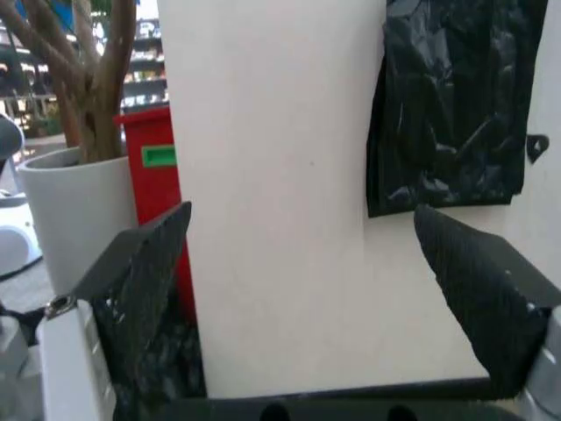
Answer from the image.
Input: Measure the straight-line distance from pixel column 428, row 96 to pixel column 97, row 138. (Unit: cm) No need to be exact. Number only.
Output: 87
Input: Please identify which of pixel column 472, row 185 and pixel column 37, row 245 is nearest the camera.
Output: pixel column 472, row 185
Input: How far does pixel column 39, row 39 sit from pixel column 252, row 306? (Unit: cm) No need to be exact. Number only.
Output: 76
Input: Which is closest to the camera between pixel column 97, row 138 and pixel column 428, row 96?
Output: pixel column 428, row 96
Input: Let me check the distance from pixel column 388, row 199 to pixel column 472, row 185. (Unit: cm) No need to be exact. Number only.
Output: 17
Input: Out of pixel column 388, row 199 and pixel column 252, row 306, which is closer in?
Output: pixel column 388, row 199
